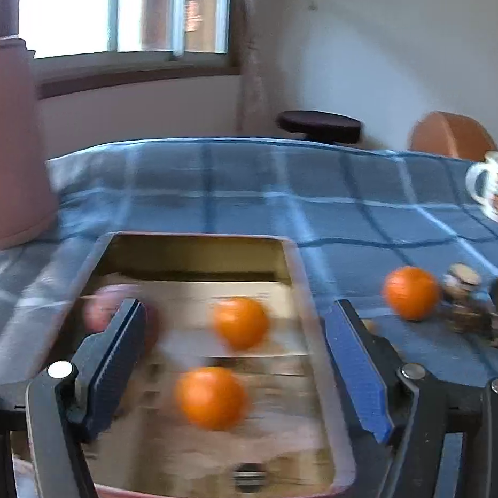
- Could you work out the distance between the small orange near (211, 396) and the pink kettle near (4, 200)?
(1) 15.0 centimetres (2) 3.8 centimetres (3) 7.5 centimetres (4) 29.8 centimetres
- 4
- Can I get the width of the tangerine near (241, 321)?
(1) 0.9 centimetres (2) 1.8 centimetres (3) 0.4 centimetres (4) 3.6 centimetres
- 4
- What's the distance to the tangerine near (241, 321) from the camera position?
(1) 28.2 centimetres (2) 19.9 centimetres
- 2
